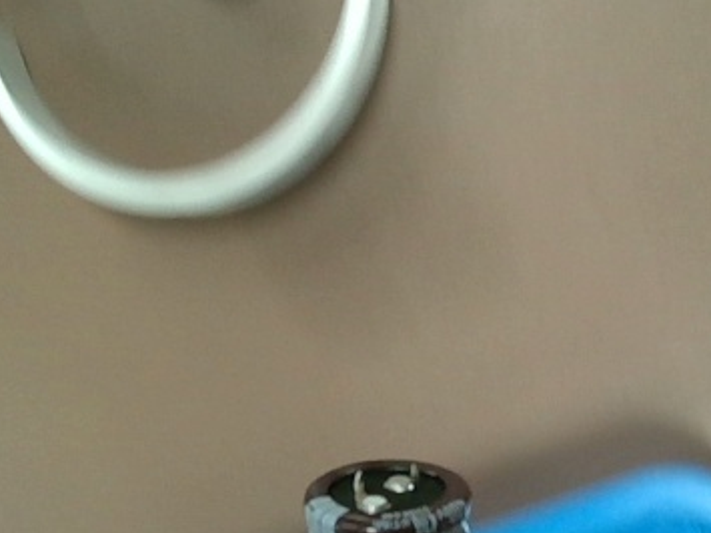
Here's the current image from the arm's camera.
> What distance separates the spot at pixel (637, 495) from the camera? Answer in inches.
Looks like 9.6in.
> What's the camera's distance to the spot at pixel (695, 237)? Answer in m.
The depth is 0.269m.
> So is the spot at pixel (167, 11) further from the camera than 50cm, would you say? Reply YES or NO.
NO
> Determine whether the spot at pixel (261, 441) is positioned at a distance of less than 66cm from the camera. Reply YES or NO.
YES
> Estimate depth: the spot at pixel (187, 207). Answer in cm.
Depth: 30.1cm.
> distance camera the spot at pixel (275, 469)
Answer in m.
0.316m, roughly.
